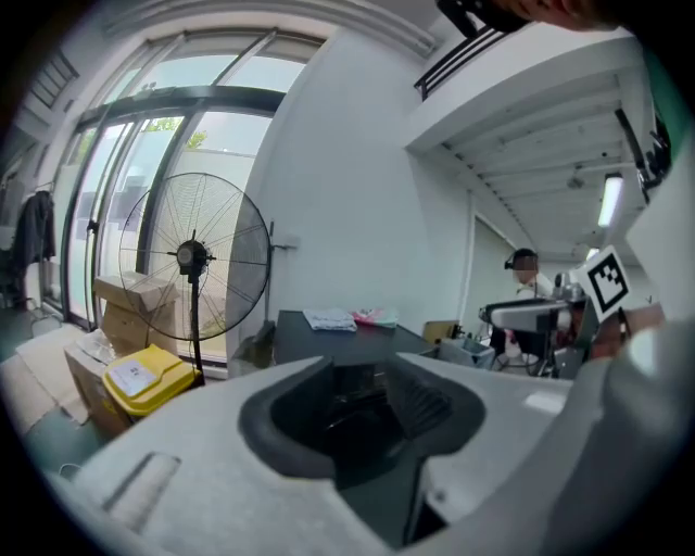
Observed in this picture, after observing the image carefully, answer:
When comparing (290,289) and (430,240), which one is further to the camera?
(430,240)

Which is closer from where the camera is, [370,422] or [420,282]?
[370,422]

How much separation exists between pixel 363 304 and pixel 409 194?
3.414 ft

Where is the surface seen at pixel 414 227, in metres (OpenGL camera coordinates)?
(0.548, 0.429, -1.380)

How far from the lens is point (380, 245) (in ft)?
4.122

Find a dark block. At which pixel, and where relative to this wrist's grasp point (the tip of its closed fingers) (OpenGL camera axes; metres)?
[338,338], offset (-0.060, -0.172, -0.455)

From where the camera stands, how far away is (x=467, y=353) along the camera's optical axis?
123.1 cm

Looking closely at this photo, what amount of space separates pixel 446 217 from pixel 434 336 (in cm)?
128.0

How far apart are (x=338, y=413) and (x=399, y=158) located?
5.746ft

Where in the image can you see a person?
(527, 277)

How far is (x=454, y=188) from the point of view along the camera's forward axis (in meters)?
1.593

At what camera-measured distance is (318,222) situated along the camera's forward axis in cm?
105.5

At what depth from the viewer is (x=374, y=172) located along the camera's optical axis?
1174mm

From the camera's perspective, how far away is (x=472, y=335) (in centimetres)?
231.3

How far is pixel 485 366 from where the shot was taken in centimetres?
127.2

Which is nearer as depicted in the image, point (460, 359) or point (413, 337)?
point (413, 337)

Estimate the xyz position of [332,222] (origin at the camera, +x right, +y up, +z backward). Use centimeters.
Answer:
(-13.7, 36.9, -109.1)

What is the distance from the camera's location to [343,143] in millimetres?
1054

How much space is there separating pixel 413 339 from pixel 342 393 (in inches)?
14.61
